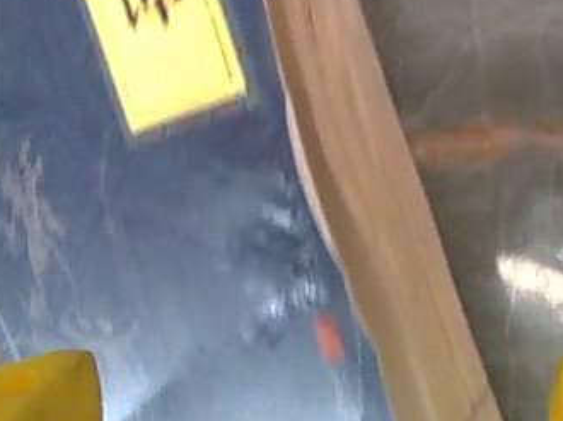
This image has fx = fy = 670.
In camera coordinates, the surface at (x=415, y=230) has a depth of 109 millimetres.
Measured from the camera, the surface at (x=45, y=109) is 140 millimetres away.
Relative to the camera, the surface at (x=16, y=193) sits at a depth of 158 millimetres.
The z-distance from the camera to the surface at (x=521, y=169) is 102 millimetres.
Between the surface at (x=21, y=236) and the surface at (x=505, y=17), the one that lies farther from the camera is the surface at (x=21, y=236).
